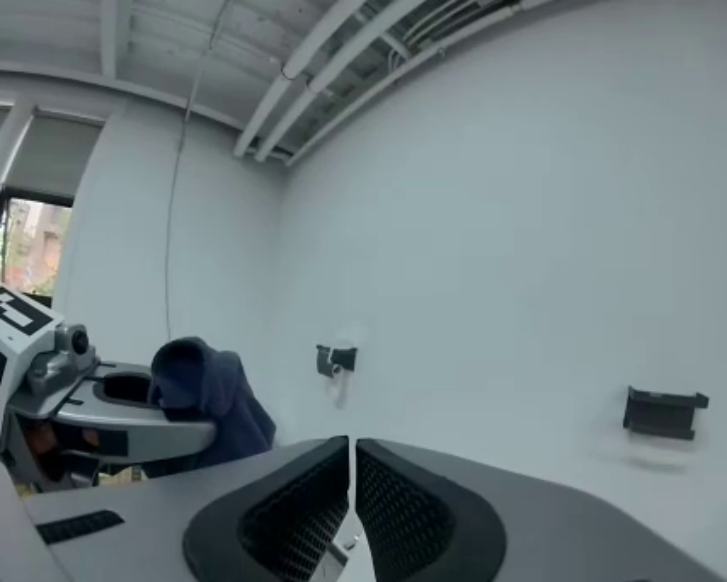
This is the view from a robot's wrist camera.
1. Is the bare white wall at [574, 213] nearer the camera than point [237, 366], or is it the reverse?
Point [237, 366]
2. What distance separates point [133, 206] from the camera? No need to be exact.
1.34 m
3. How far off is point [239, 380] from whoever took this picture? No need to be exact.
0.16 m
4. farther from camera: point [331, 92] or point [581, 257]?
Point [331, 92]
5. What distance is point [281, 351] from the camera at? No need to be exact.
1.61 m
